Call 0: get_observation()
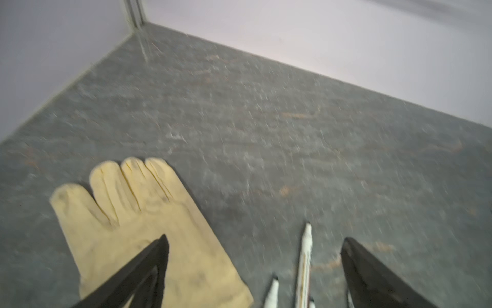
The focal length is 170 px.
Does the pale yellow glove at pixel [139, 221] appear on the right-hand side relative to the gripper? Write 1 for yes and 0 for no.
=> 0
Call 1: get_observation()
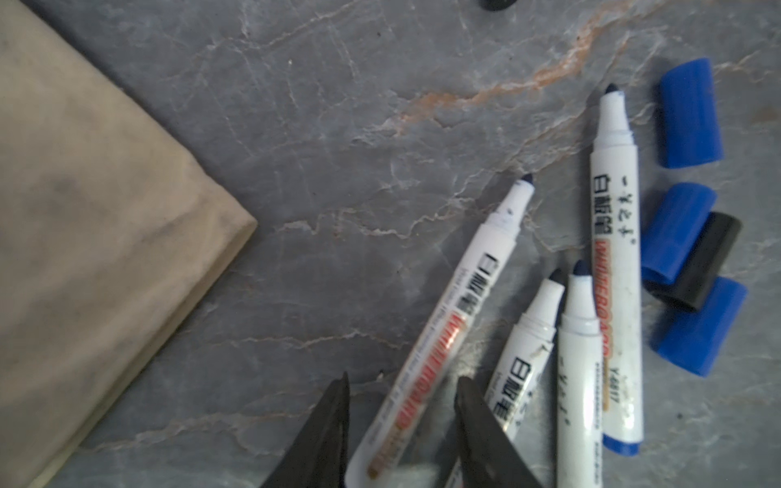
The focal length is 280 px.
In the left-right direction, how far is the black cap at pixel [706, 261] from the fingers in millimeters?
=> 113 mm to the right
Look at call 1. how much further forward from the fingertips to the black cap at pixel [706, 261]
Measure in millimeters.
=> 22 mm
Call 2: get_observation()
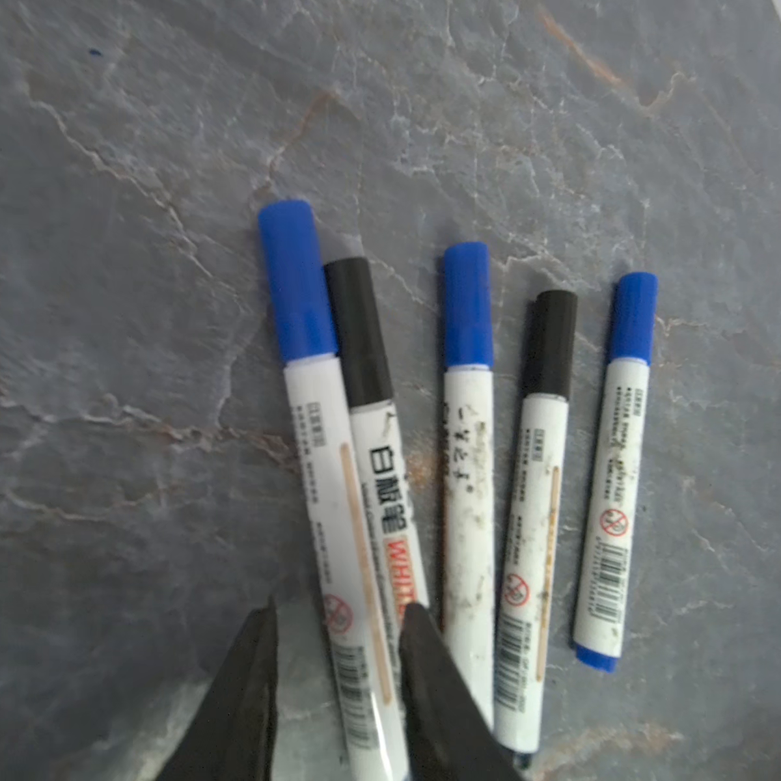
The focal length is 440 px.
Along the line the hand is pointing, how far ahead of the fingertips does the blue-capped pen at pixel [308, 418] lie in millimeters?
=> 26 mm
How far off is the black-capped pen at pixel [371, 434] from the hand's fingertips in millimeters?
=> 44 mm
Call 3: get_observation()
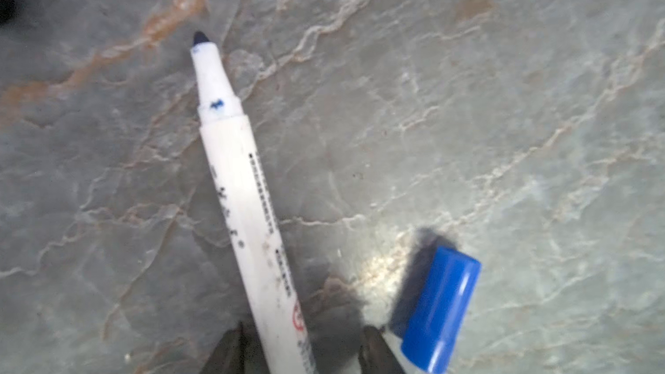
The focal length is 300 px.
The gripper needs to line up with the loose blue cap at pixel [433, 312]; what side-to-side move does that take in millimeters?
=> 43 mm to the right
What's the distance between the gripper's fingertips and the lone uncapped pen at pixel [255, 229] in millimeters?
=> 41 mm
